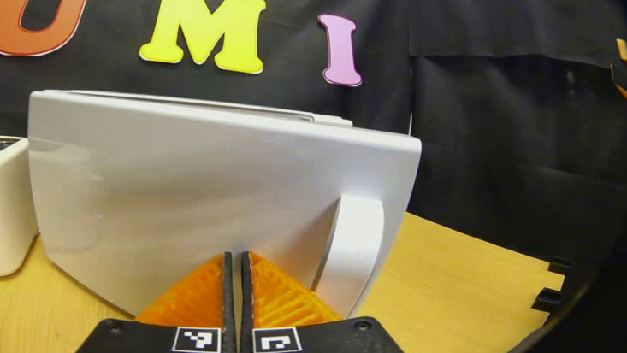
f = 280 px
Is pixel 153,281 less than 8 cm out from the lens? no
